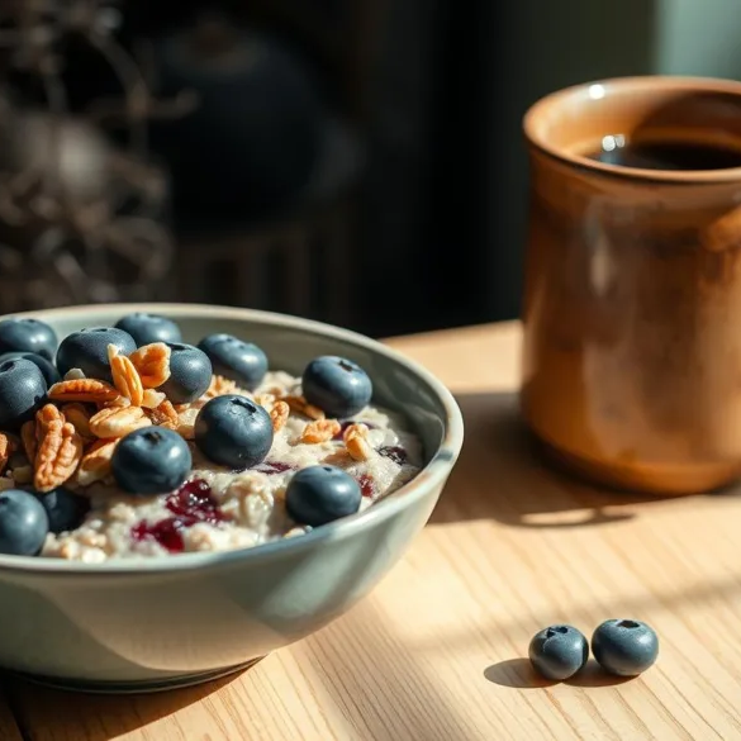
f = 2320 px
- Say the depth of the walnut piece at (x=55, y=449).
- 55.4 centimeters or so.
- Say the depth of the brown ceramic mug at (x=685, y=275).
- 63.9 centimeters or so.
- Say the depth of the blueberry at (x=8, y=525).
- 53.2 centimeters or so.
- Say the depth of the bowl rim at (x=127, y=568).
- 52.0 centimeters or so.
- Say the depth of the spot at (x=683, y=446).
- 65.7 centimeters or so.
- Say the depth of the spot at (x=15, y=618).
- 53.2 centimeters or so.
